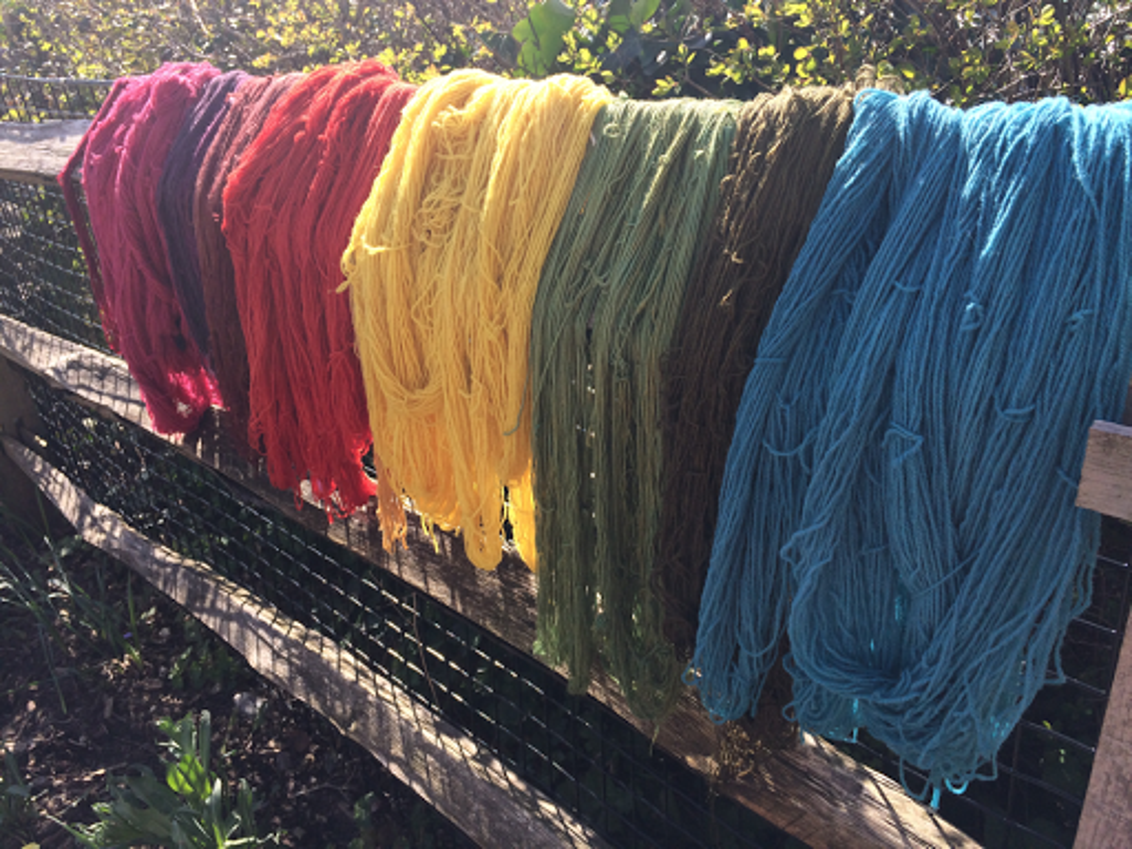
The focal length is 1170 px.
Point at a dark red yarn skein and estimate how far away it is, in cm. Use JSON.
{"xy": [308, 275], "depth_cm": 156.4}
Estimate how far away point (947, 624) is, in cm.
114.0
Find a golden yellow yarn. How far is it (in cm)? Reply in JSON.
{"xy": [463, 292], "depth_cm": 140.2}
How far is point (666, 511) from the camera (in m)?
1.305
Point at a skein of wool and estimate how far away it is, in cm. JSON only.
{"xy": [615, 388], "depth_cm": 131.2}
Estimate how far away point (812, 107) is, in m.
1.250
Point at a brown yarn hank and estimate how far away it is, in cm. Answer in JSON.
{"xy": [737, 323], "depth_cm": 123.7}
